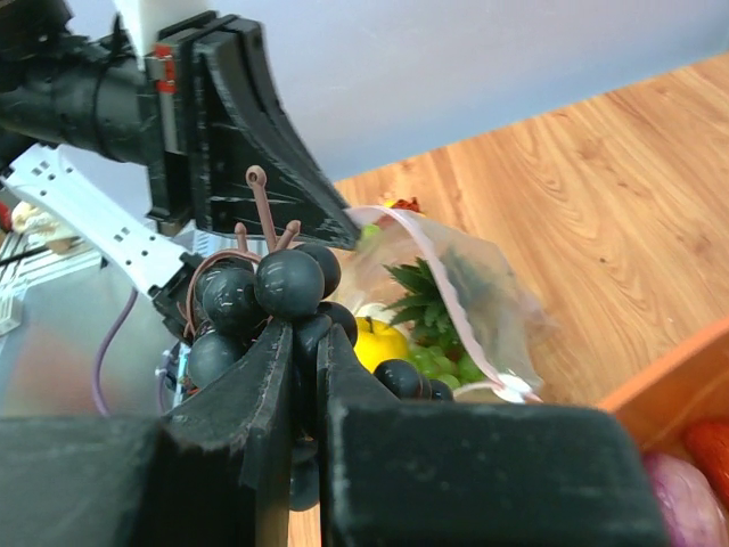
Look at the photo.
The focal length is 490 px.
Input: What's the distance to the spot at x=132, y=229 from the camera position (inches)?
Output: About 18.9 inches
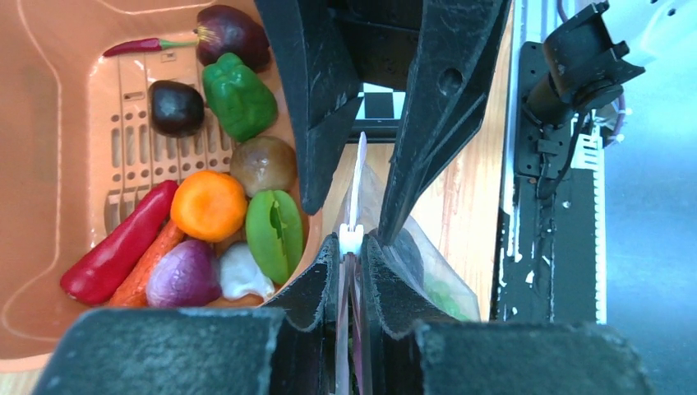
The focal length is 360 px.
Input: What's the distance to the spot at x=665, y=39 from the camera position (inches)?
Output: About 11.9 inches
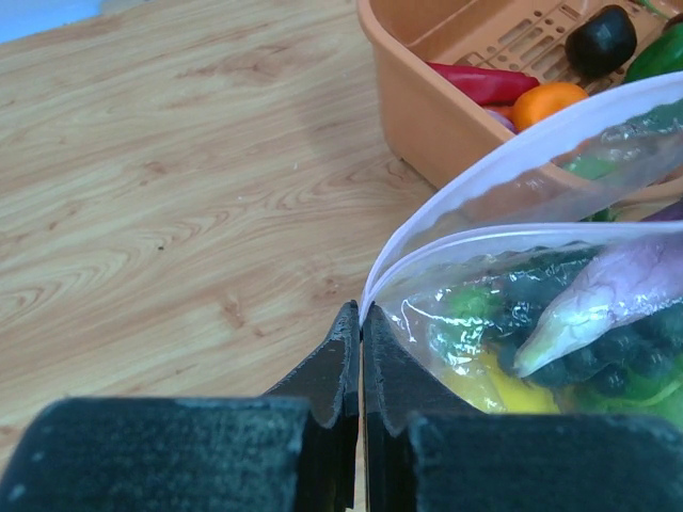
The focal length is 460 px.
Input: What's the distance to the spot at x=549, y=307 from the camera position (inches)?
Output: About 6.6 inches
